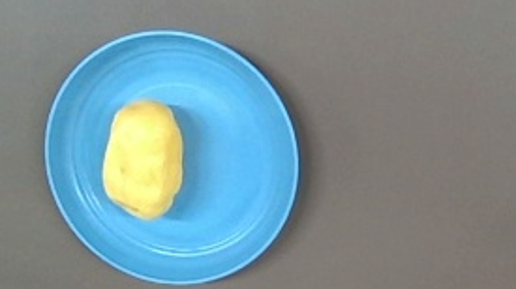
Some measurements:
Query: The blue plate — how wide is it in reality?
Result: The true width of the blue plate is 7.8 inches.
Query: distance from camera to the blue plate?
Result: The blue plate appears at a camera distance of 23.1 inches.
